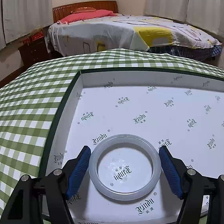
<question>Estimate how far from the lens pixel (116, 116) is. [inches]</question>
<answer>Around 6.4 inches.</answer>
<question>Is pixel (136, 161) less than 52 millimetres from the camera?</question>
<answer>Nope.</answer>
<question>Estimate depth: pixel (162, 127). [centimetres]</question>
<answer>Roughly 14.6 centimetres from the viewpoint.</answer>
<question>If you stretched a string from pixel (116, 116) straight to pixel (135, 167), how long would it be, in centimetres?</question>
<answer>I'd say 7.3 centimetres.</answer>
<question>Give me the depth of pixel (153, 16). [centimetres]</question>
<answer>Around 139.9 centimetres.</answer>
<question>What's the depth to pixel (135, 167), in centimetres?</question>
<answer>Pixel (135, 167) sits about 11.4 centimetres away.</answer>
